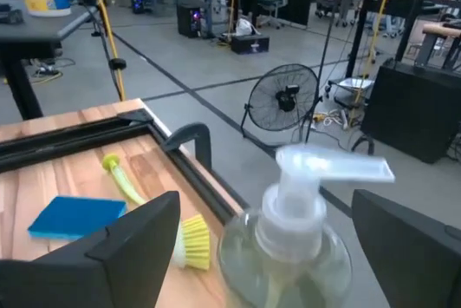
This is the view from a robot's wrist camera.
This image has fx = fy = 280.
Is the sign of range_to(the bottle at (284, 261)) minus range_to(the blue sponge at (73, 217)) positive or negative?
negative
Which piece, right or left, would the bottle at (284, 261) land in if the picture were sliced top to bottom at a point between the bottle at (284, 261) and the blue sponge at (73, 217)?
right
If the blue sponge at (73, 217) is struck on the side facing away from the bottle at (284, 261), which way does it get knocked from the camera's view, left or right?
right
